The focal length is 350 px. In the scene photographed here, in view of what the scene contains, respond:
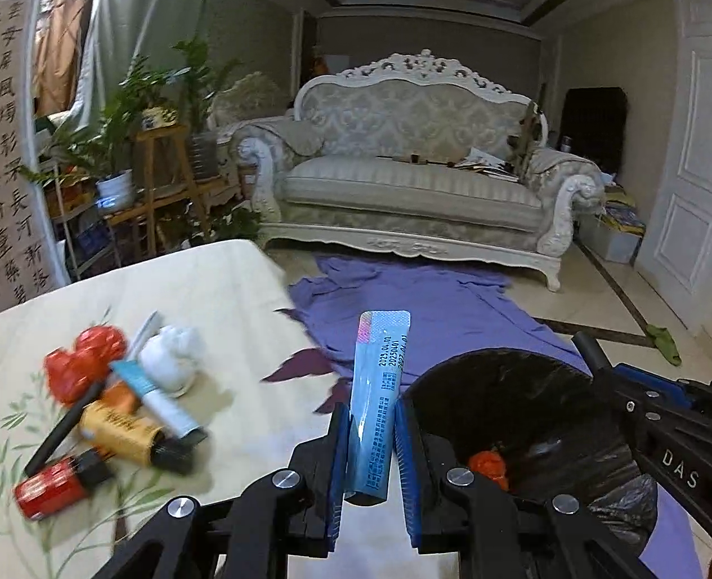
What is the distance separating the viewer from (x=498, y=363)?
0.345 metres

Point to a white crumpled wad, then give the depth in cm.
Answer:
(173, 357), 18.7 cm

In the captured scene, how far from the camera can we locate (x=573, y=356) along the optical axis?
1.137 m

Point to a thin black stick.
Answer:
(63,436)

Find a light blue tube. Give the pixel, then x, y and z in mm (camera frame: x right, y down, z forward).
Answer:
[379,399], at (8, 39, 119)

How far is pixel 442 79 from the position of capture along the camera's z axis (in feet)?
6.269

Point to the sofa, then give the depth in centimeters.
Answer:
[412,174], 153.2 centimeters

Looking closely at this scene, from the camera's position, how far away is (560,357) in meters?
1.135

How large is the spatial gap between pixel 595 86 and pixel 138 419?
4.221 metres

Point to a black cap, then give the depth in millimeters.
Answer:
(92, 468), 126 millimeters

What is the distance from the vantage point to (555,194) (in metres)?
1.407

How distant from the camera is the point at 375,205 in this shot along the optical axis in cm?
156.3

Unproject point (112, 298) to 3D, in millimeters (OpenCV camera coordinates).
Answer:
(-261, 2, 303)

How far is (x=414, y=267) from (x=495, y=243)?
0.418 meters

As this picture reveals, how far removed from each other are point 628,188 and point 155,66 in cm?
328.1

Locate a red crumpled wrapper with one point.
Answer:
(86,363)

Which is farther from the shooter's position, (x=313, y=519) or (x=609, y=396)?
(x=609, y=396)

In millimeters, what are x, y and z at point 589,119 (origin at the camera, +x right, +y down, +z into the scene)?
(2334, -1836, 2631)

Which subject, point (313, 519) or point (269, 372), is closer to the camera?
point (313, 519)

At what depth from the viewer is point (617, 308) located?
1497mm

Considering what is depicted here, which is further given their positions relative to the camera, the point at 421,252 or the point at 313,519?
the point at 421,252

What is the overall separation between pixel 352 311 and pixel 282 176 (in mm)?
773

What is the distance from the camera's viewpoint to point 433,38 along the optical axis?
3.998 meters
